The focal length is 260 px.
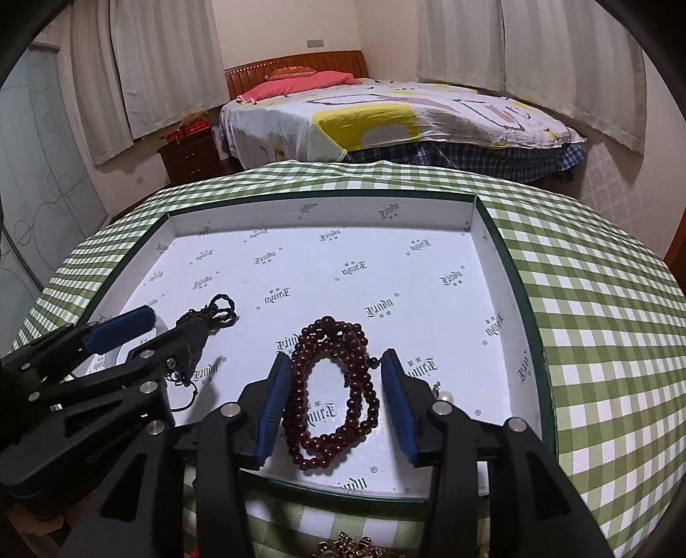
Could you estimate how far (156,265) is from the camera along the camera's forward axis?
0.242 m

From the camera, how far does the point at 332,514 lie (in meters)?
0.089

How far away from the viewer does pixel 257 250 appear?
22.6 centimetres

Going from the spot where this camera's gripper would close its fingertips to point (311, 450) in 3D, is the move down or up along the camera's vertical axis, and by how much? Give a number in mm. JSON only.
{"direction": "down", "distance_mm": 35}

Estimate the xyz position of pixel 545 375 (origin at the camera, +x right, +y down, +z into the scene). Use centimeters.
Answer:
(9.5, 3.6, 8.6)

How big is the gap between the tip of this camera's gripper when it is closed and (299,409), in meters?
0.028

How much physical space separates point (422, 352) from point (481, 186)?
1.020ft

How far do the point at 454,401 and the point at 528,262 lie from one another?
0.148 m

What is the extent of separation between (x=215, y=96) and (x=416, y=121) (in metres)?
2.096

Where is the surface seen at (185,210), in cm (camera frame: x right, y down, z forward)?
(-16.8, -9.5, 25.4)

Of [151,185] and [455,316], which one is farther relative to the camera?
[151,185]

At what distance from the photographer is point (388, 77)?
179.3 cm

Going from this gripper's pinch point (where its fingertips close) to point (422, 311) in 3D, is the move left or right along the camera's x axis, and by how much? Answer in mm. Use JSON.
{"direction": "right", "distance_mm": 55}

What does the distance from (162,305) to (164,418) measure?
0.156 metres

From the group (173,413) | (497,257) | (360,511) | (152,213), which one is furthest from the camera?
(152,213)

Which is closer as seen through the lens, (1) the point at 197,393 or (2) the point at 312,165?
(1) the point at 197,393

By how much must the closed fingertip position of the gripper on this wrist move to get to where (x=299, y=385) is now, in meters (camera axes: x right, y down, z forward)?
(-0.019, 0.010, 0.001)

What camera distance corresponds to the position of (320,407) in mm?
127

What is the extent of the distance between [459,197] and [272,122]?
569mm

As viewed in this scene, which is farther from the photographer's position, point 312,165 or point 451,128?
point 451,128

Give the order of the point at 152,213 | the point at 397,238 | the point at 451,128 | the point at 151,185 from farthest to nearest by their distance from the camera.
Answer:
the point at 151,185 → the point at 451,128 → the point at 152,213 → the point at 397,238

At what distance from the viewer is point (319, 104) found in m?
0.486

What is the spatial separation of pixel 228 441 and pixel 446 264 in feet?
0.594

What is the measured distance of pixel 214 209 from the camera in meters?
0.246

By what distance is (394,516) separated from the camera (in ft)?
0.278

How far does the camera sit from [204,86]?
147.2 centimetres

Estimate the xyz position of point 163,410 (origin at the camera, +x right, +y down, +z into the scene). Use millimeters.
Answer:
(-61, 41, 72)
